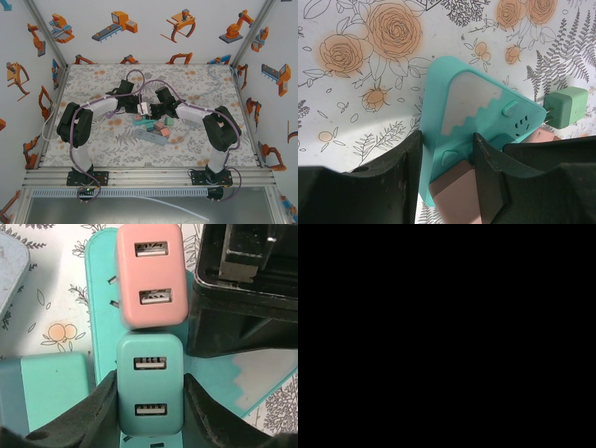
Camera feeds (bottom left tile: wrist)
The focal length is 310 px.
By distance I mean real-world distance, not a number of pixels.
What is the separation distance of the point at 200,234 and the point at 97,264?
0.284 ft

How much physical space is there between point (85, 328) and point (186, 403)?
105 millimetres

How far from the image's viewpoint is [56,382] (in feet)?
0.520

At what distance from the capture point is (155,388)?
0.119m

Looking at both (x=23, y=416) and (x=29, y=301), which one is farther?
(x=29, y=301)

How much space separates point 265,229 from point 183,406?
0.057 meters

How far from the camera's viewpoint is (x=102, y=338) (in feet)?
0.519

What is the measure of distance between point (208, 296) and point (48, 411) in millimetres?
109

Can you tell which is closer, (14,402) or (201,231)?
(14,402)

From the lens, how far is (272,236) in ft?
0.236

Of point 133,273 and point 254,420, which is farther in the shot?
point 254,420

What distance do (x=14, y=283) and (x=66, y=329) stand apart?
0.043m

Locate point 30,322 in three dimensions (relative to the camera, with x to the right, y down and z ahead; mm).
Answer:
(-68, -8, 182)

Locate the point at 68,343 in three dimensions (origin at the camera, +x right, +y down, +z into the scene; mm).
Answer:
(-48, 5, 188)

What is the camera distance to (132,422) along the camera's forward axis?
4.69 inches

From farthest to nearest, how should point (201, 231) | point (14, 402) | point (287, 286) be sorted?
point (201, 231)
point (14, 402)
point (287, 286)

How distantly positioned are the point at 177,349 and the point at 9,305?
9.6 centimetres

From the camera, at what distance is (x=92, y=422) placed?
8.7cm

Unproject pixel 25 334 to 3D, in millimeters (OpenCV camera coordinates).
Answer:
(-71, -1, 181)

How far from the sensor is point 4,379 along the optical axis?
0.508 ft

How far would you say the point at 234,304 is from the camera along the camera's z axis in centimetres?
9.0

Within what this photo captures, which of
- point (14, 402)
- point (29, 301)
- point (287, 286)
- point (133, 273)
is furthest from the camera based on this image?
point (29, 301)

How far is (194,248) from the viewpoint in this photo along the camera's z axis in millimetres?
210
